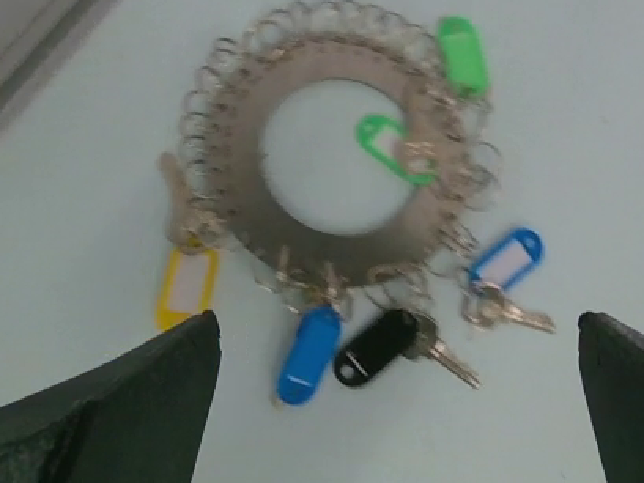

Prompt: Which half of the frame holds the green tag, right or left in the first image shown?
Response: right

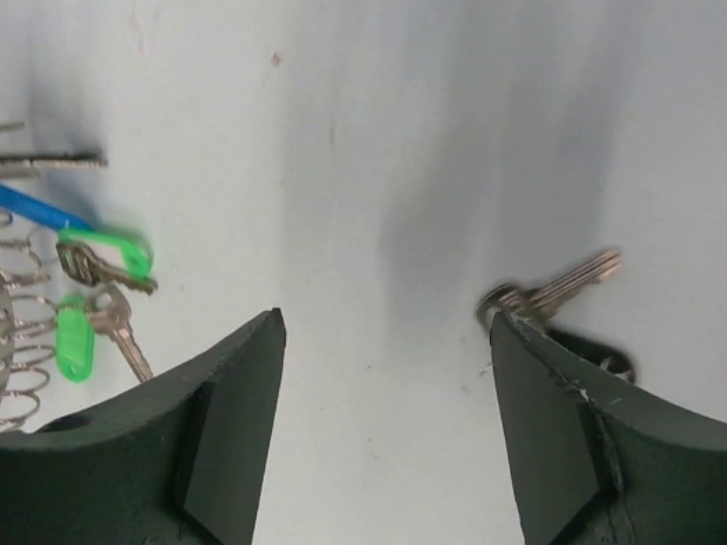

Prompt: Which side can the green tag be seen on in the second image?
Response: left

